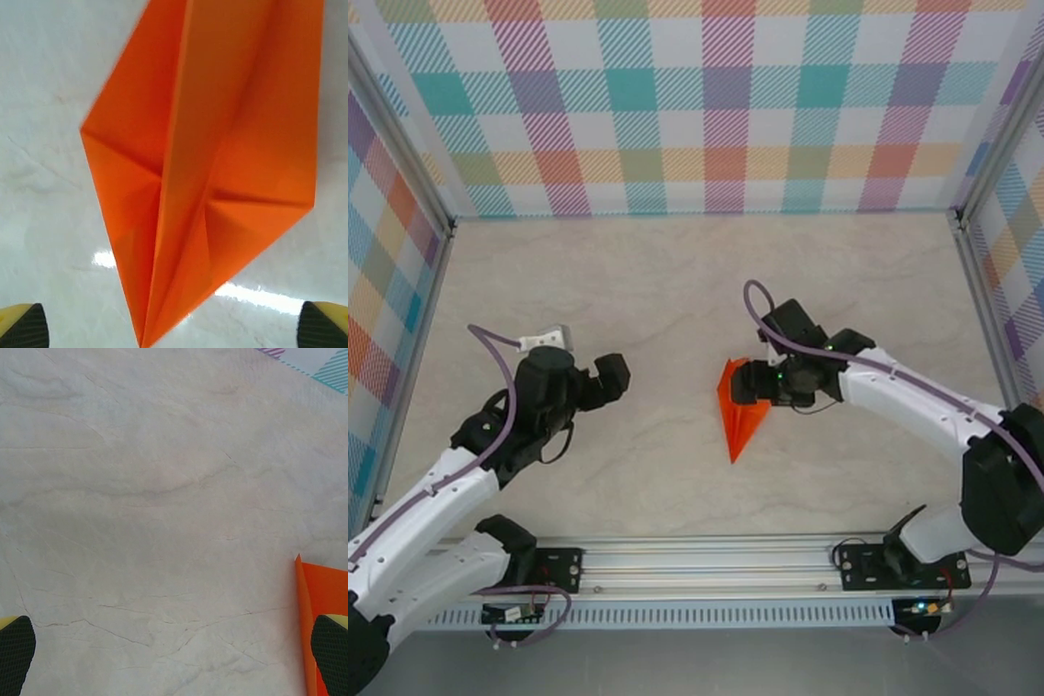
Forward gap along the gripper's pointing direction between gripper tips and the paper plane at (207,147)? 0.082 m.
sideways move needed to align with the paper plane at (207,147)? Right by 0.016 m.
